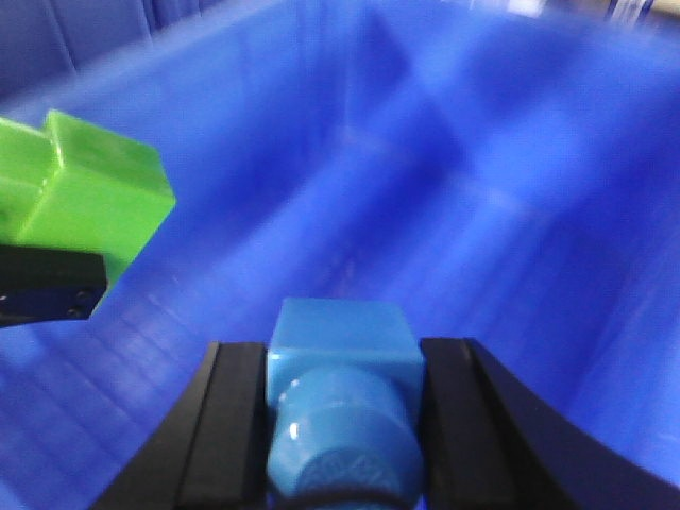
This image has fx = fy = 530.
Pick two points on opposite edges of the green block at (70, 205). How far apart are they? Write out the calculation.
Physical span ≈ 4.1 cm
Edges: (54, 248), (99, 129)
Span in pixels = √((99 - 54)² + (248 - 129)²) = 127 px
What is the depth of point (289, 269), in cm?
40.3
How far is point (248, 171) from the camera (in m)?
0.435
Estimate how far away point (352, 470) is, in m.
0.084
